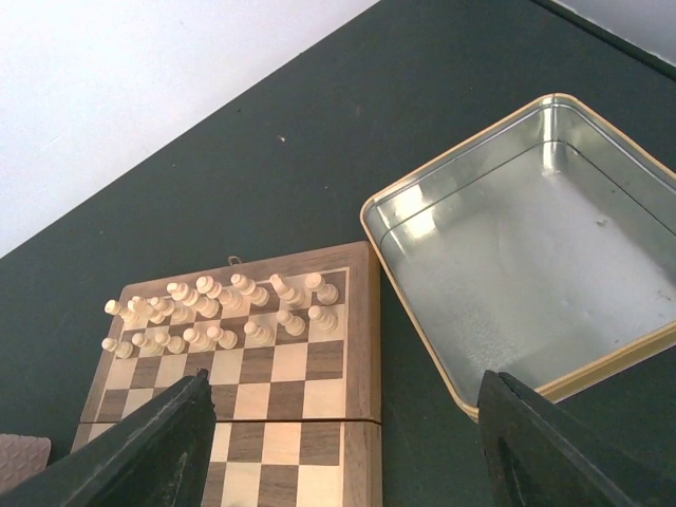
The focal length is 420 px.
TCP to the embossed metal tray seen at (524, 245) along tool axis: 0.222 metres.
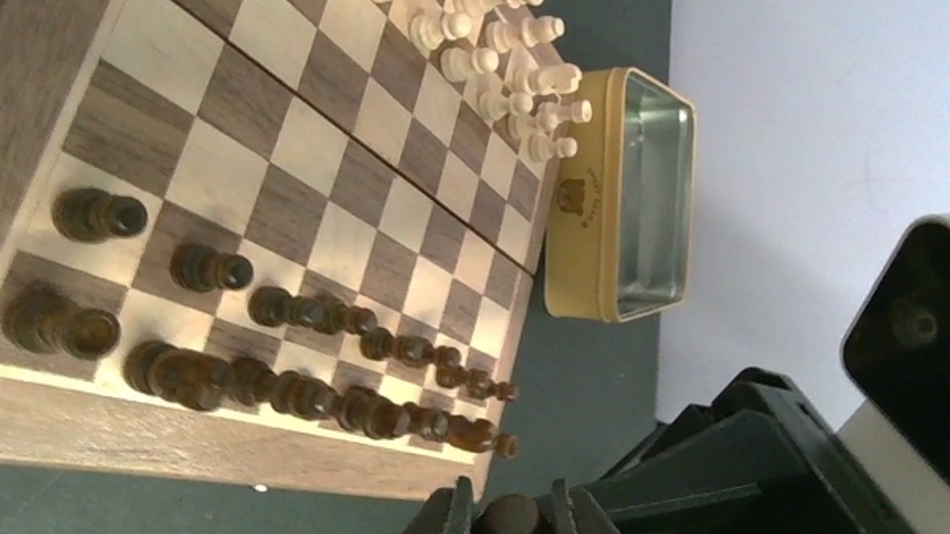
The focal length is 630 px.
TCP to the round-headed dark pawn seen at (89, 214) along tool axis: 0.086 metres.
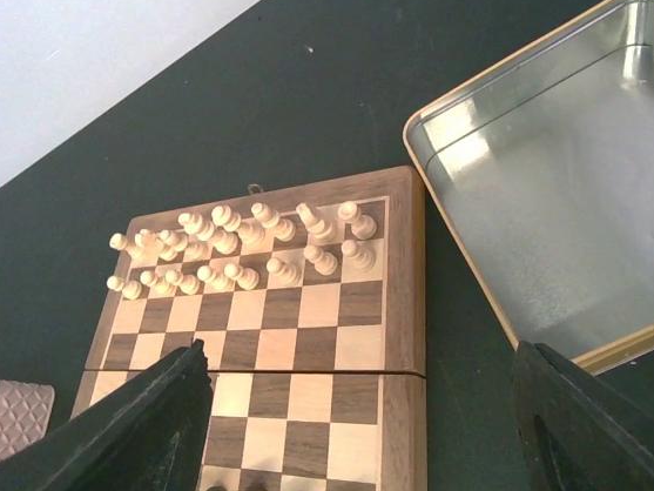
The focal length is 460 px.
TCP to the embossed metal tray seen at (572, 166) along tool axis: 0.219 metres.
